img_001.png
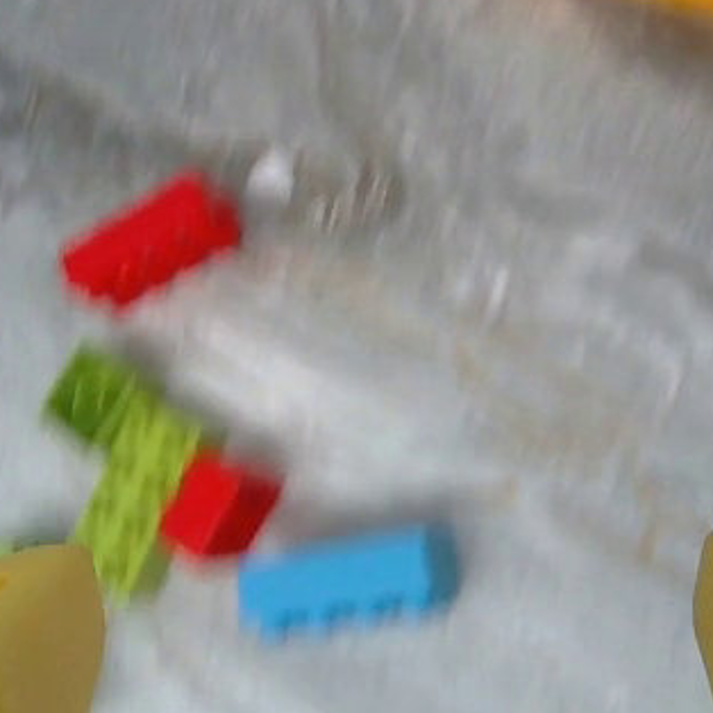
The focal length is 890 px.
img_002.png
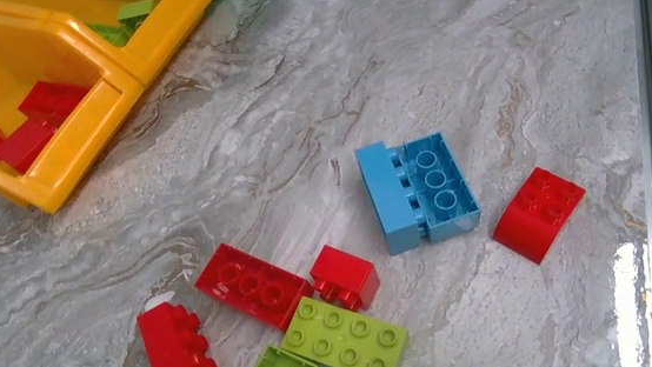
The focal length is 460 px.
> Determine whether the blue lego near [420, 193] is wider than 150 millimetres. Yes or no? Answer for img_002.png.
no
